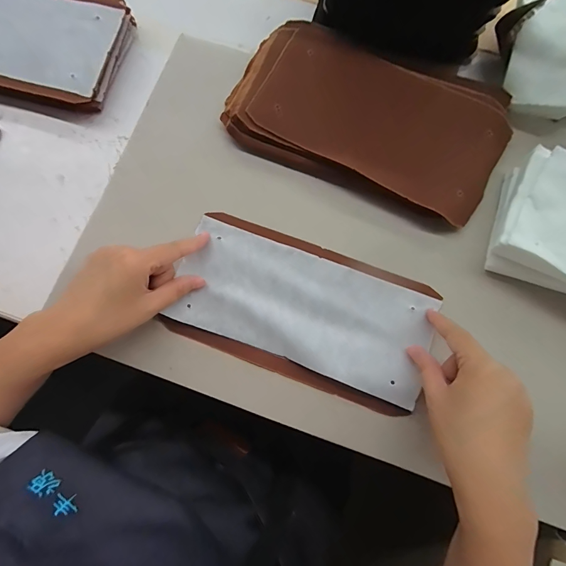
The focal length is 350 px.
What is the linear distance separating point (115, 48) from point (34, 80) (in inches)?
3.60

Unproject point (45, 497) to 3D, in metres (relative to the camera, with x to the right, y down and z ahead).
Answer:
(-0.167, 0.151, 0.247)

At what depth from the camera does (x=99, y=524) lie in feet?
0.822

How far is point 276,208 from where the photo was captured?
1.299ft

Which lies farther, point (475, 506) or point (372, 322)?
point (372, 322)

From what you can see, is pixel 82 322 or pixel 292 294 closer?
pixel 82 322

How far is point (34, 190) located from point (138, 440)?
29.3cm

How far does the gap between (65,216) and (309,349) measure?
285 millimetres

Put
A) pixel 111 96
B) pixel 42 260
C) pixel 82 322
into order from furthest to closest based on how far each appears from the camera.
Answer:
pixel 111 96 → pixel 42 260 → pixel 82 322

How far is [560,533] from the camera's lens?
1.043 feet

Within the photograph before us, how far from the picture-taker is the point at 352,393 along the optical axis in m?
0.322

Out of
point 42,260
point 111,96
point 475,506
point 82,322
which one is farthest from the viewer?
point 111,96

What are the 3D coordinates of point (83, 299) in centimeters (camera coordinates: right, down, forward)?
(-15.5, 1.3, 27.3)

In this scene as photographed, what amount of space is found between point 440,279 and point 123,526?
0.348 m

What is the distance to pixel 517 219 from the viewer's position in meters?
0.322

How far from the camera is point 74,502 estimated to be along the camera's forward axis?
255 mm

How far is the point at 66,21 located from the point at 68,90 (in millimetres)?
76

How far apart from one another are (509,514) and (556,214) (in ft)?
0.829

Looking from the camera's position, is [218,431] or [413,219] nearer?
[413,219]

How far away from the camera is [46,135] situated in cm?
39.0

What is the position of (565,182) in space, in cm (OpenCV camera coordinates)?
(25.9, -9.3, 32.3)

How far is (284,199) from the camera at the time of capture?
0.391m

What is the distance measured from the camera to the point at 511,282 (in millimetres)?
344
